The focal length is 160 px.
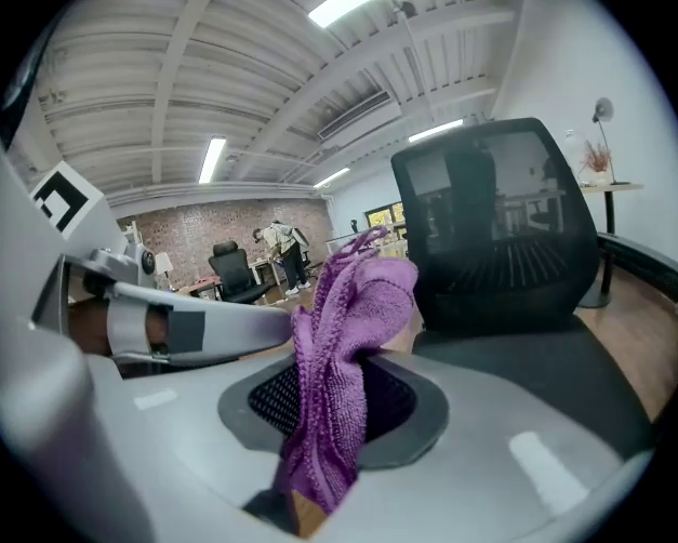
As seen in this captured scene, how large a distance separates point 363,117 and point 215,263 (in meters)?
3.209

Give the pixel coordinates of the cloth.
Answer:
[348,316]

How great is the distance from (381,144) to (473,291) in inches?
196.09

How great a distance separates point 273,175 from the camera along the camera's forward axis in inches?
148.30

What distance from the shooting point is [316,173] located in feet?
14.796

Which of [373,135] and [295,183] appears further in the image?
[295,183]

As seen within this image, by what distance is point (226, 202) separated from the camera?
3.163 metres

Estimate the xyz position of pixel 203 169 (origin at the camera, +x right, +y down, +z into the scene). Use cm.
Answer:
(-200.9, -151.1, 173.8)

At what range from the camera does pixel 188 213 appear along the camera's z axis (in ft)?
8.211

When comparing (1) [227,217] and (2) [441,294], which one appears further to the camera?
(1) [227,217]

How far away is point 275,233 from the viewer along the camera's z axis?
2.615 m

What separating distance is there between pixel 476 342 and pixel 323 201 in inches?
251.90

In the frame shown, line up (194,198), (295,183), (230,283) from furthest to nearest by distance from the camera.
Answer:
(295,183), (194,198), (230,283)

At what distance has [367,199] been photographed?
5.037m

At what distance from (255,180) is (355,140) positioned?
2679 millimetres

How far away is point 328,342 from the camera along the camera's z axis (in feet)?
0.235

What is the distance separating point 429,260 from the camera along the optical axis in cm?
34.8

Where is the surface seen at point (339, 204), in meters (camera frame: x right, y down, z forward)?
(0.006, -2.400, 5.617)
